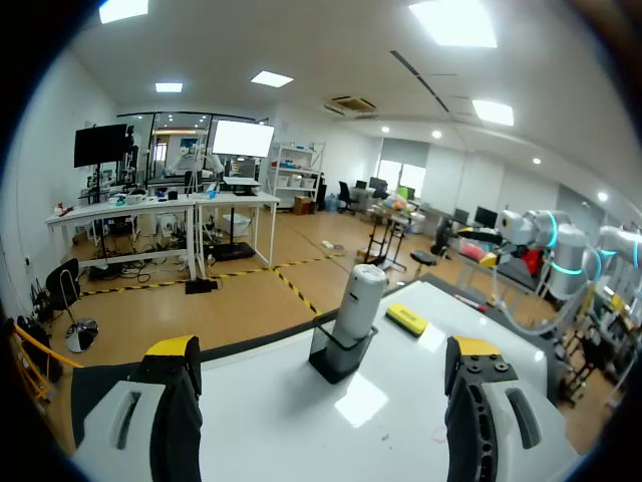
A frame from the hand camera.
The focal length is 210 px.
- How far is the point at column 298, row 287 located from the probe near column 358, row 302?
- My estimate is 175 centimetres.
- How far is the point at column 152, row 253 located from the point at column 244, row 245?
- My estimate is 114 centimetres.
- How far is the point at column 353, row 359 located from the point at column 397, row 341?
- My estimate is 18 centimetres.
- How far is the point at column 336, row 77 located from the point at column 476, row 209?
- My estimate is 356 centimetres.
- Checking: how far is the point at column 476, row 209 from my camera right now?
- 347 centimetres or so.
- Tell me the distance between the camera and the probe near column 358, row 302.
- Depth: 26 centimetres.
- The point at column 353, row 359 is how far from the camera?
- About 29 centimetres from the camera.
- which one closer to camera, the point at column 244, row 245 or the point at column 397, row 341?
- I'd say the point at column 397, row 341.
